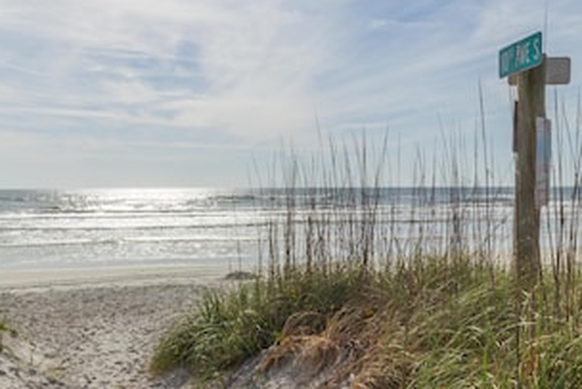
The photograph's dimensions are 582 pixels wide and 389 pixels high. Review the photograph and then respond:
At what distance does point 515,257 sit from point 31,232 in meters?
22.7

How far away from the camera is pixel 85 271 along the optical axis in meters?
14.9

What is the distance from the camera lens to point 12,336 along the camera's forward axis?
22.0 ft

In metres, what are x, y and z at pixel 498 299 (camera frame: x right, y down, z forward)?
(1.25, 0.65, 3.94)

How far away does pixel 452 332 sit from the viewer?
3.68 m

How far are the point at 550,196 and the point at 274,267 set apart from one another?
2.63m

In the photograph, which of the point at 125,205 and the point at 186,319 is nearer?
the point at 186,319

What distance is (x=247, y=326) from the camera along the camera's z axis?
5534 millimetres

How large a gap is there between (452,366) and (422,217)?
2.33 m

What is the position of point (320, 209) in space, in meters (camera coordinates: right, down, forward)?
(0.27, 0.16, 6.11)

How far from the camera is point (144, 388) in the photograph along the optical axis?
5.57m

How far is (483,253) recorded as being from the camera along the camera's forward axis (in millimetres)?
4854

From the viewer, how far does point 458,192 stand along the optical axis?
195 inches

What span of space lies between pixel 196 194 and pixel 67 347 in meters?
60.1

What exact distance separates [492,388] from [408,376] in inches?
28.7

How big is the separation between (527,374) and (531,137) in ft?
6.19

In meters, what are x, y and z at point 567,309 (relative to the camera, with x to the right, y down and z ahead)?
(1.37, 0.58, 3.26)

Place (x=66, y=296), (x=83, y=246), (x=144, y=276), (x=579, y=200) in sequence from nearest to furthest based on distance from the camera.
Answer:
1. (x=579, y=200)
2. (x=66, y=296)
3. (x=144, y=276)
4. (x=83, y=246)

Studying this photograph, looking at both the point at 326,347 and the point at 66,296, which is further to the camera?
the point at 66,296

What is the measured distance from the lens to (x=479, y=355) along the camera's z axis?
3.34 m

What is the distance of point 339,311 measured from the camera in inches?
198

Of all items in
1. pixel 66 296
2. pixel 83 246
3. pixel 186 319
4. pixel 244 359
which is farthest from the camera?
pixel 83 246
